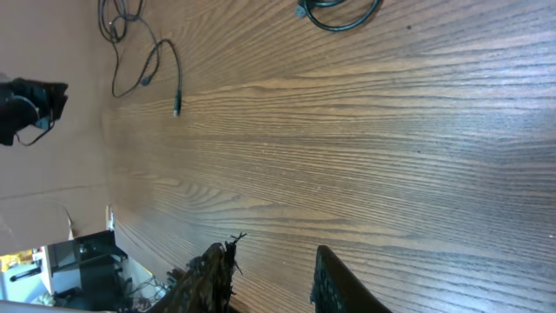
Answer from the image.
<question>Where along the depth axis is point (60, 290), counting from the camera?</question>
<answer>333.0cm.</answer>
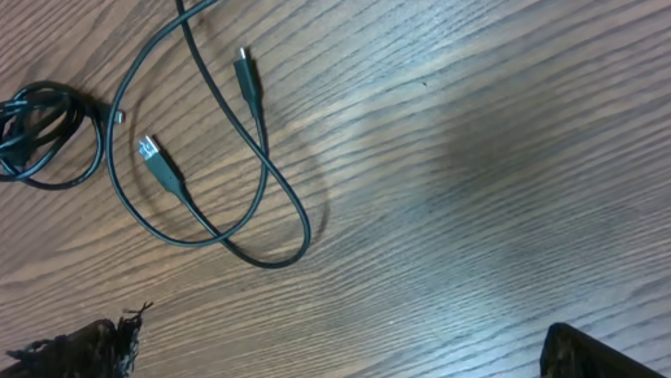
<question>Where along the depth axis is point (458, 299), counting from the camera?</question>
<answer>25.4cm.</answer>
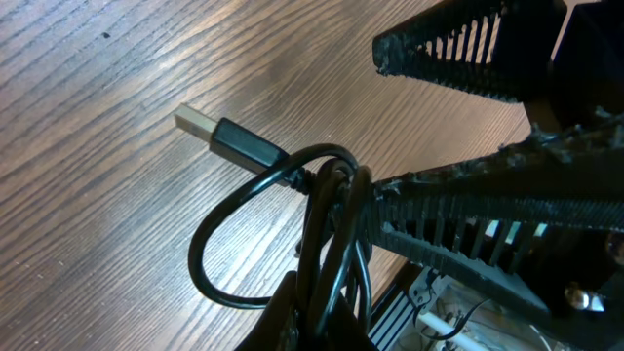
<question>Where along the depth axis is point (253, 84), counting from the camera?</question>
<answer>25.5cm.</answer>
